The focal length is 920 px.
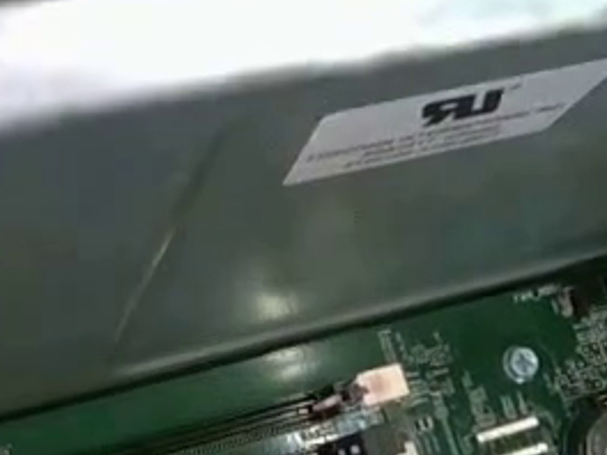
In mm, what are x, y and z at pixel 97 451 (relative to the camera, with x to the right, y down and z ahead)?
(-39, 43, 170)

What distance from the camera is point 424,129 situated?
92 millimetres

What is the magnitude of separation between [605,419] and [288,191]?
129mm

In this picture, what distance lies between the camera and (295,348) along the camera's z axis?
0.615 ft

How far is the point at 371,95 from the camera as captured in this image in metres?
0.08

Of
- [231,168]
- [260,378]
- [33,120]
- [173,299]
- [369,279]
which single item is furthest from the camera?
[260,378]

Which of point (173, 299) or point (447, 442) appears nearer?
point (173, 299)

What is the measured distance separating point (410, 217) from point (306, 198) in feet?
0.09

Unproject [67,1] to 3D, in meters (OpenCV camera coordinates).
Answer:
(-0.009, -0.009, 0.034)

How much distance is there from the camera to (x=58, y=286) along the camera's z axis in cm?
10.2

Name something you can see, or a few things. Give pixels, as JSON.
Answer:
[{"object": "case wall", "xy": [146, 148]}]

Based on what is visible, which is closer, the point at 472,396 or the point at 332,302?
the point at 332,302

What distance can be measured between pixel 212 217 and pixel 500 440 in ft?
0.40

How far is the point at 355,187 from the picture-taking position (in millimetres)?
105

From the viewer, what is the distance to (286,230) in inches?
4.43

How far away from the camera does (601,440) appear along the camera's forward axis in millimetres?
198

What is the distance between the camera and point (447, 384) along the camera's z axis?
0.649 ft

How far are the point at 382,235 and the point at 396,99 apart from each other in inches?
2.06
